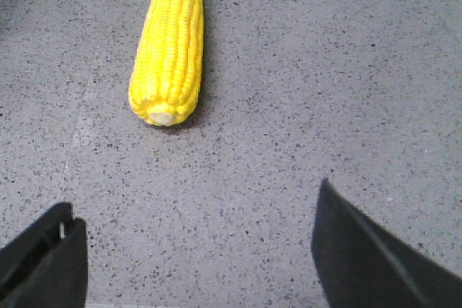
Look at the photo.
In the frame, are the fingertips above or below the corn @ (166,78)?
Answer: below
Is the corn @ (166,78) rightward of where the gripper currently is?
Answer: no
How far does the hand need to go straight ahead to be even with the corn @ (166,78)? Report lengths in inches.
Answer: 7.7
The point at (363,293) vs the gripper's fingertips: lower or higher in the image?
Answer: lower
